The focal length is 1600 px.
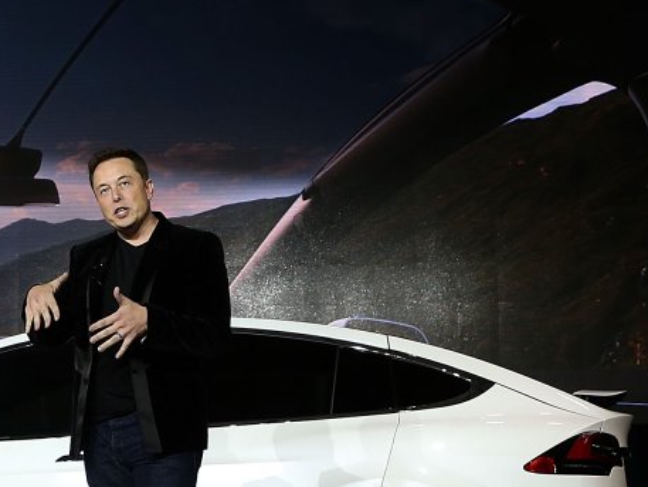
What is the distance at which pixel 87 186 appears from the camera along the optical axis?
8.55m

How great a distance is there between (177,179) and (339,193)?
87cm

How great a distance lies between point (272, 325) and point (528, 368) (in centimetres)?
252

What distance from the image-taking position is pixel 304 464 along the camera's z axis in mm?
5994

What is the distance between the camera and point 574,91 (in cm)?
864

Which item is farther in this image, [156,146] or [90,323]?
[156,146]

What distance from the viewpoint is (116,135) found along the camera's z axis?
8.67m

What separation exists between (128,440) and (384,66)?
4528 mm

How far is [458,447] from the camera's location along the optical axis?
6.00m

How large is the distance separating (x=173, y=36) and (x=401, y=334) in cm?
204

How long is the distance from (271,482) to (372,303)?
259 centimetres

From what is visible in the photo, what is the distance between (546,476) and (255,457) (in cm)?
106

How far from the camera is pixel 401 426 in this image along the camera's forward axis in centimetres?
605

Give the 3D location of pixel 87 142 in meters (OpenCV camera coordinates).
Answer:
(-1.28, -0.55, 8.64)

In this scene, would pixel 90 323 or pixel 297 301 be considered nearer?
pixel 90 323

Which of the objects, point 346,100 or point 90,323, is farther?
point 346,100

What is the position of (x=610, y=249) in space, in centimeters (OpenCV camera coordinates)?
(146, 3, 850)

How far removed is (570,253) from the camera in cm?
850

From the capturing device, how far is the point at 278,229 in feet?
28.0

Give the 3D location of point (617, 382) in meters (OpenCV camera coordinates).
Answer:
(1.47, 0.70, 8.34)

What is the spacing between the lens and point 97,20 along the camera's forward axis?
28.7ft
